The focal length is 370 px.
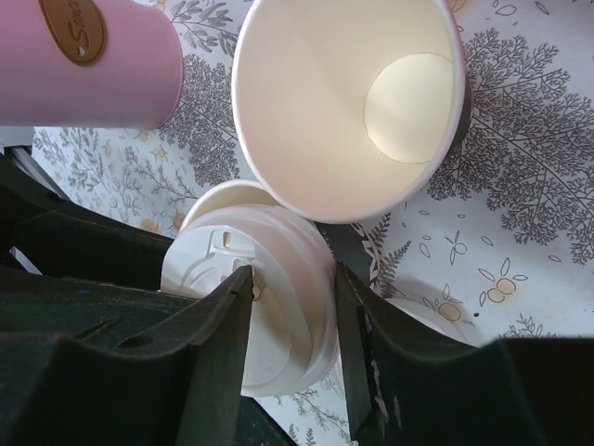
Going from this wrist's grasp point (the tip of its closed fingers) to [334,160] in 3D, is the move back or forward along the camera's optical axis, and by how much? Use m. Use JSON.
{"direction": "forward", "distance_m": 0.028}

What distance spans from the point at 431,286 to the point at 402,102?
0.113m

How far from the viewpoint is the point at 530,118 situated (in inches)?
7.16

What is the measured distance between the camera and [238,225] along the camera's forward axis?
0.146m

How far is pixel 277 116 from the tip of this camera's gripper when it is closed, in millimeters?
68

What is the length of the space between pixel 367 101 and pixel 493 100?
6.9 centimetres

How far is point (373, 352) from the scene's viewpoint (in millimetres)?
75

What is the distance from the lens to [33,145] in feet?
1.598

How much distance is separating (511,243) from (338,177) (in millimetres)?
109

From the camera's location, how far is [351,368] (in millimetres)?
103

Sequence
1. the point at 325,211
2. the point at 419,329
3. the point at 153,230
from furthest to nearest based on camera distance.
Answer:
the point at 153,230 → the point at 325,211 → the point at 419,329

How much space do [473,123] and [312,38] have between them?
0.100 meters

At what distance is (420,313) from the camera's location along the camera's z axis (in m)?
0.233

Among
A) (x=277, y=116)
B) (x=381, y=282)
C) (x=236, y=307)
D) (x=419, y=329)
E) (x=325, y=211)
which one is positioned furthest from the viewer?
(x=381, y=282)

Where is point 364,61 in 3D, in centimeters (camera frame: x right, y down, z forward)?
(3.6, -9.0, 19.7)

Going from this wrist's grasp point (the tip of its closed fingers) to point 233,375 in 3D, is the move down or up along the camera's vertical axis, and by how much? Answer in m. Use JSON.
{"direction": "down", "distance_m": 0.022}

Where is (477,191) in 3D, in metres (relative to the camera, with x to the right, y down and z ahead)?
(0.100, -0.020, 0.202)

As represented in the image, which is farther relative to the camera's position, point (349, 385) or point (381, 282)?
point (381, 282)

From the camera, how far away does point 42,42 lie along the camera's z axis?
219 mm

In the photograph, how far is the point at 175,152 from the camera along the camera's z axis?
332 millimetres

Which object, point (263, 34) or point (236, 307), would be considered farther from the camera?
point (263, 34)

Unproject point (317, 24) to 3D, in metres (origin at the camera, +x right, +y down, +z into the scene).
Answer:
(0.009, -0.086, 0.154)

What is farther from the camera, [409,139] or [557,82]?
[409,139]

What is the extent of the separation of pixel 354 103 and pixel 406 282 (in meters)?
0.117

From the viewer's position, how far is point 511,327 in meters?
0.207

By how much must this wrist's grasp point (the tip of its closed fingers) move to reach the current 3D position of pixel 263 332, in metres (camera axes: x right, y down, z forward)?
(-0.013, 0.024, -0.001)

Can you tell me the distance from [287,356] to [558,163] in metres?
0.161
